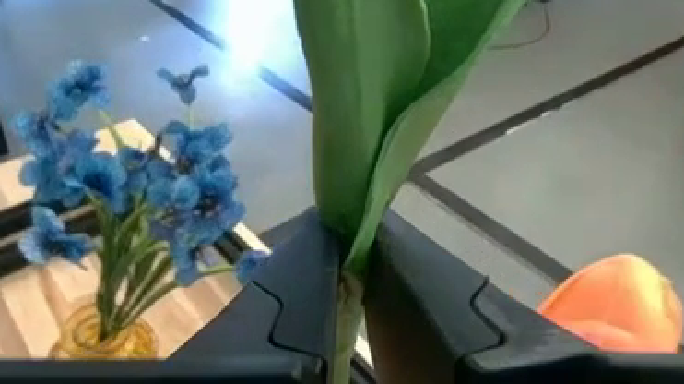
Query: What depth does the camera see the spot at pixel (400, 19) at? Answer in a sentence.
Result: The estimated depth of the spot at pixel (400, 19) from the camera is 93 millimeters.
Query: Tell me the distance from the viewpoint to the spot at pixel (601, 39). Answer in a sentence.
Result: The spot at pixel (601, 39) lies at roughly 3155 millimeters from the camera.
Query: camera-to-spot at pixel (190, 132) minus camera-to-spot at pixel (299, 292)? Answer in a sentence.
Result: From the viewpoint, the spot at pixel (190, 132) is farther than the spot at pixel (299, 292) by approximately 204 millimeters.
Query: From where this photo was taken, how far away is the spot at pixel (561, 8)? Answer in a sentence.
Result: From where the picture was taken, the spot at pixel (561, 8) is about 3502 millimeters away.
Query: what depth is the spot at pixel (76, 205) at
Answer in a sentence.
Result: The distance between the lens and the spot at pixel (76, 205) is 316 millimeters.
Query: Using depth, how far is the spot at pixel (76, 205) from the spot at pixel (601, 39)? Answer in a sentence.
Result: The direct distance between the spot at pixel (76, 205) and the spot at pixel (601, 39) works out to 3309 millimeters.
